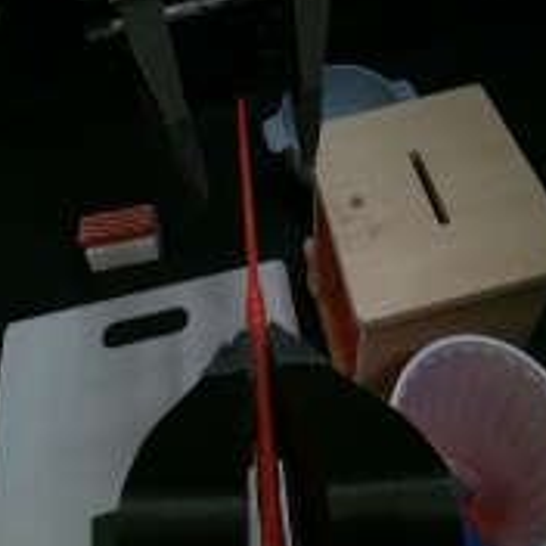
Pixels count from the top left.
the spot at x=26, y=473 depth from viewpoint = 36.9 cm.
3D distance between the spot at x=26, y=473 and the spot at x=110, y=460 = 6.9 cm.
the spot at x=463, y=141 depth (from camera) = 37.1 cm.
